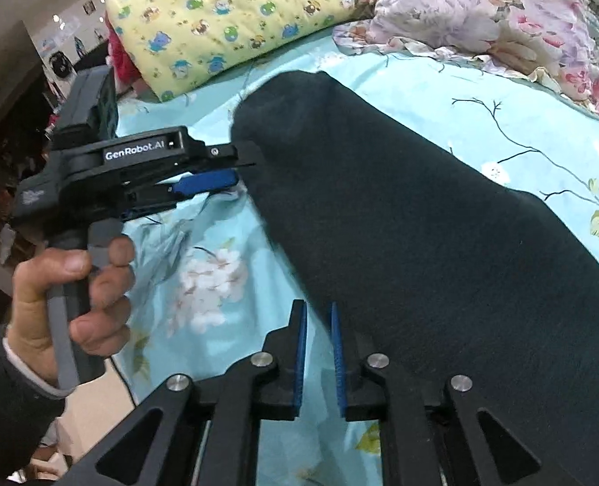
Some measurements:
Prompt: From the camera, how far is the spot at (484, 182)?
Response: 15.2 cm

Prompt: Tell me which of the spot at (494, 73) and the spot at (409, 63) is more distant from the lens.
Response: the spot at (409, 63)

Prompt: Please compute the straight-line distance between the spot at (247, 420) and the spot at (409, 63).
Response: 41.7 cm

